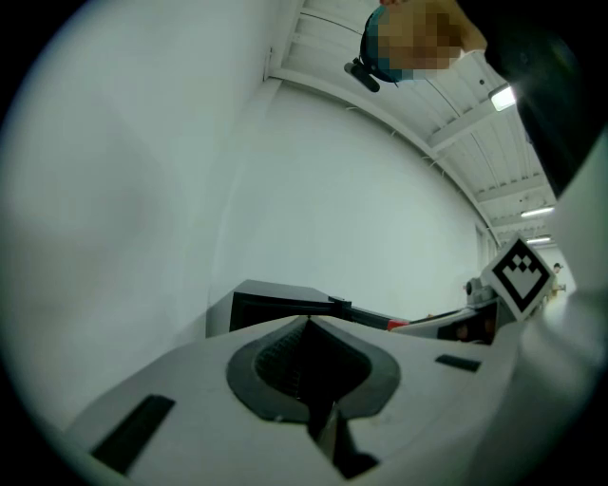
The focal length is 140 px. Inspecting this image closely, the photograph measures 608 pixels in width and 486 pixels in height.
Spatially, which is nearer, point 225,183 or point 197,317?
point 197,317

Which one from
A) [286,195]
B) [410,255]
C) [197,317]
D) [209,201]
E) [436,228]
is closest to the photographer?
[197,317]

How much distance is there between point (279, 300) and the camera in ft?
1.423

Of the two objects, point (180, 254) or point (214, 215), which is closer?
point (180, 254)

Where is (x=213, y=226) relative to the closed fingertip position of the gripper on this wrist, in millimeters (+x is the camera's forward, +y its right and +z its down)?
(550, -478, -135)

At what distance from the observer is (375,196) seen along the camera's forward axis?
1062mm

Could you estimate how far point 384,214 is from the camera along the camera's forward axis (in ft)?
3.468

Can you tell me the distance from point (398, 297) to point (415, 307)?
296mm

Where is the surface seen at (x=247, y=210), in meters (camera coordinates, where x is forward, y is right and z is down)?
(0.747, -0.316, -0.177)

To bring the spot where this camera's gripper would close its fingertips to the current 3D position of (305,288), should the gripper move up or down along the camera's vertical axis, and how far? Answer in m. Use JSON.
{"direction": "down", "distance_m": 0.192}

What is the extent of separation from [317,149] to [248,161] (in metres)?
0.520

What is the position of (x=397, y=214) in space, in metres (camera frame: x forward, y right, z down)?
(1.115, 0.809, -0.247)

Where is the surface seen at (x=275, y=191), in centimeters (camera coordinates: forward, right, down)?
(81.6, -17.3, -30.4)

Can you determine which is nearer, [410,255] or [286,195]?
[286,195]

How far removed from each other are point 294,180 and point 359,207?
0.495 m

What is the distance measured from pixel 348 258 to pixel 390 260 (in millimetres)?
405

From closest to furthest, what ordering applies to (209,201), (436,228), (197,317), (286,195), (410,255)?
(197,317), (209,201), (286,195), (410,255), (436,228)

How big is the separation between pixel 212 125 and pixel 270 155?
41.2 cm

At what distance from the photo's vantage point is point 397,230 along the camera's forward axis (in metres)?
1.082

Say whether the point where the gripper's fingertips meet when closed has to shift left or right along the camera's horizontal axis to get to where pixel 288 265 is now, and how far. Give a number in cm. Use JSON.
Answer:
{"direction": "left", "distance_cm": 9.9}

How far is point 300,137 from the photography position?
0.939m

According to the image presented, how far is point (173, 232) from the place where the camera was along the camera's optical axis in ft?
1.645

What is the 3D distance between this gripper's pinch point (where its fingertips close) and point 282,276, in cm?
66.9

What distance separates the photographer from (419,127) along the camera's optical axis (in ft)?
4.317

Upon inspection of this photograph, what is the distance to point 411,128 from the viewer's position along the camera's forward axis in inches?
48.84

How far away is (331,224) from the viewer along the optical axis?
894mm

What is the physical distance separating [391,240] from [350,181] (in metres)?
0.568
